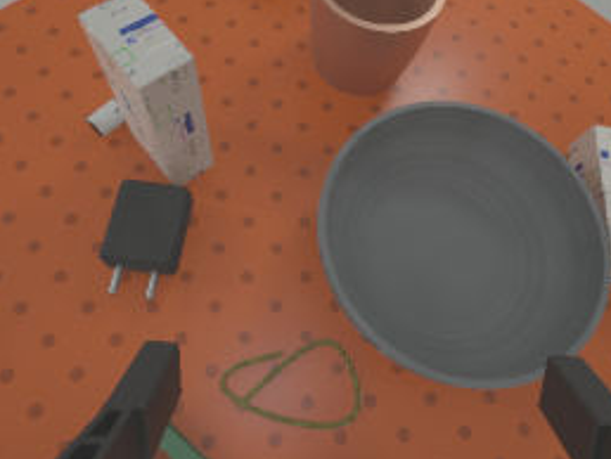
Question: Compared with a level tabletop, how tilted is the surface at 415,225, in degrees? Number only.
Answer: 0

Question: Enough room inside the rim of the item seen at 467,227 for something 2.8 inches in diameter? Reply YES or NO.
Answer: YES

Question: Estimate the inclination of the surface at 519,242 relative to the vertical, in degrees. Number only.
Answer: 59

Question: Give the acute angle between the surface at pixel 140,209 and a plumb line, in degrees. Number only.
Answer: 90

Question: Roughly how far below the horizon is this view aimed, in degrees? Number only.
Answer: 70

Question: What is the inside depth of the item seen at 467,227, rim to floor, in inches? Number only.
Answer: 1.7

